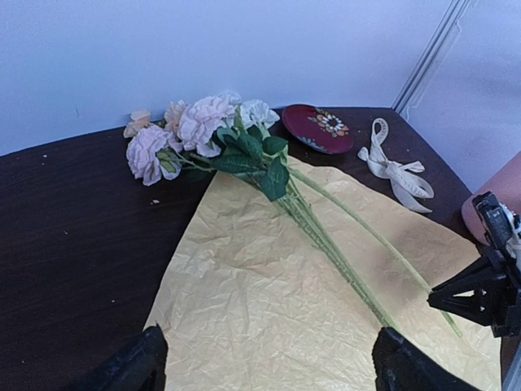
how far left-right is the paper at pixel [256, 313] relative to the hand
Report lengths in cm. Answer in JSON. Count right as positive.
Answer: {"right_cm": -1.5}
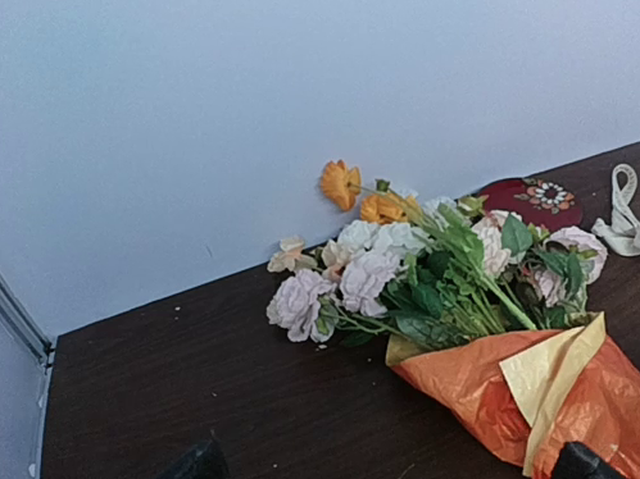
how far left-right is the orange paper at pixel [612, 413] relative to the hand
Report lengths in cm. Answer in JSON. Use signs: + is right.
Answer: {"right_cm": 17.3}
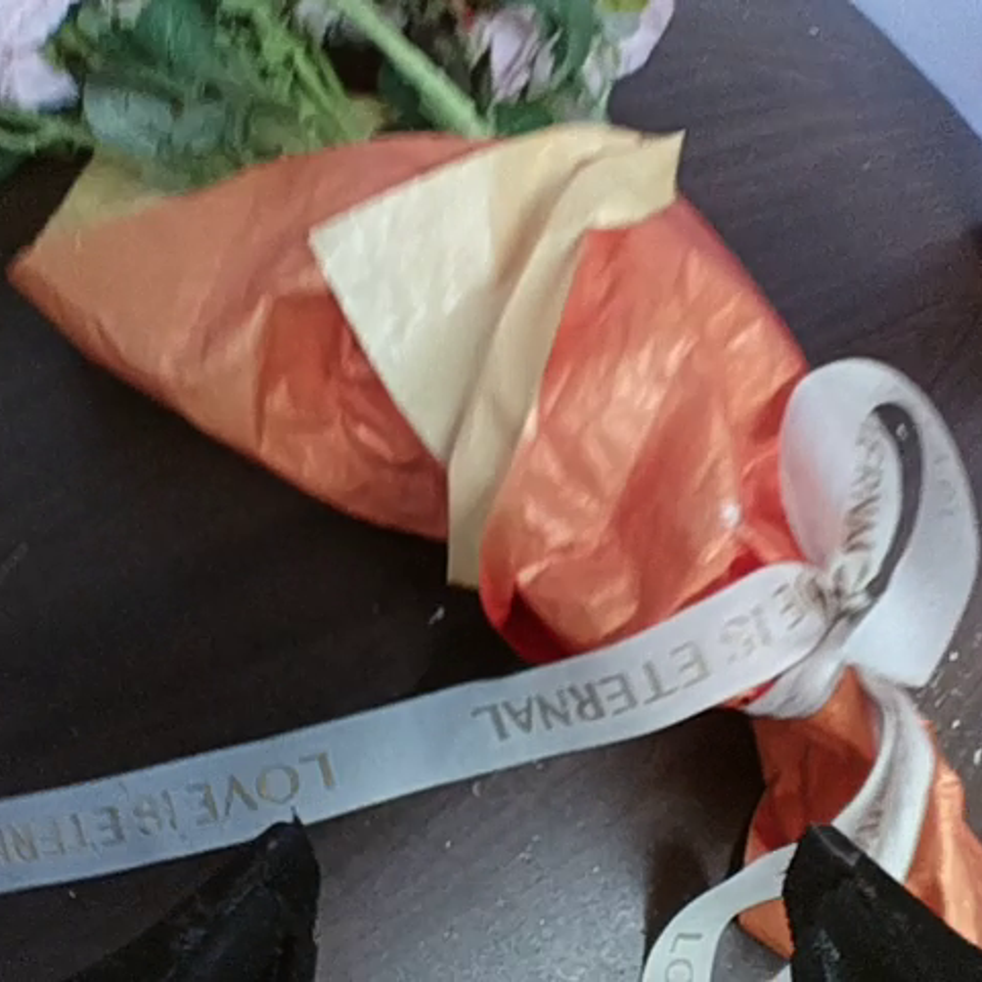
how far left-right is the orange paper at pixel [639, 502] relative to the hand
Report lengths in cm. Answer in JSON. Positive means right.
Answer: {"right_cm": 1.9}
